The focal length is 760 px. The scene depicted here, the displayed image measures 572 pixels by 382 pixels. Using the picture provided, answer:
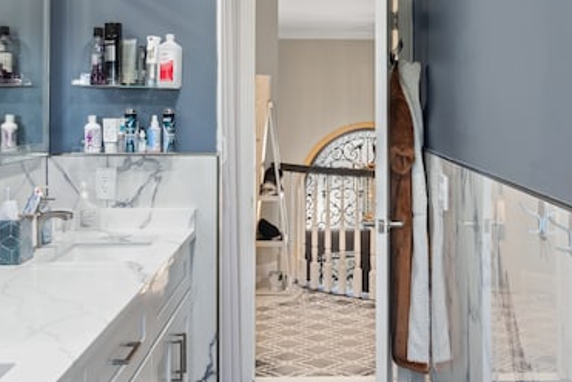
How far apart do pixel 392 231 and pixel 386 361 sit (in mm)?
613

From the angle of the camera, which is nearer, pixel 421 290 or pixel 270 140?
pixel 421 290

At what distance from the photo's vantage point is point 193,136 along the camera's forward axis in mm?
3101

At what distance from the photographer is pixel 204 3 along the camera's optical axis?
3040mm

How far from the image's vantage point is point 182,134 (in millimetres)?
3106

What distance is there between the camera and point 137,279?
222 cm

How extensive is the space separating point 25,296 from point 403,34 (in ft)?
7.69

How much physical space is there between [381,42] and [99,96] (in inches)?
45.8

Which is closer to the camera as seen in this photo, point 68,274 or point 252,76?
point 68,274

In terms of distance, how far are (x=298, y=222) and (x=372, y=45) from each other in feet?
14.1

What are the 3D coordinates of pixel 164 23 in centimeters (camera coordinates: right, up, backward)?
(-49, 68, -306)

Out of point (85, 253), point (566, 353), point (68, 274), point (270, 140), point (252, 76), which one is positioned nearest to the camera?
point (566, 353)

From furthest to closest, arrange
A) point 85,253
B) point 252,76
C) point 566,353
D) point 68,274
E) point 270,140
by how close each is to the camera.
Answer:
point 270,140, point 252,76, point 85,253, point 68,274, point 566,353

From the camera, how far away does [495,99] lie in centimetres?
216

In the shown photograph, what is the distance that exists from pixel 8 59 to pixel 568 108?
1.91m

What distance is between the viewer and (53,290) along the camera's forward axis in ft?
6.96

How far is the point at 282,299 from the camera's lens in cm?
567

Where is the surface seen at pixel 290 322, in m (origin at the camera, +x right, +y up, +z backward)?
(0.04, -0.87, -5.11)

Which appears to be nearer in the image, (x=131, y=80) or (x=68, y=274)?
(x=68, y=274)

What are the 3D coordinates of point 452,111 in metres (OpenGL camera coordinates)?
(0.62, 0.30, -2.79)

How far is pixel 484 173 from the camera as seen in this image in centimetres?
226

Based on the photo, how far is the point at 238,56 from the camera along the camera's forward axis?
3.71 meters

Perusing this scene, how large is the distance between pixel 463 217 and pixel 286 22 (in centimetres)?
667
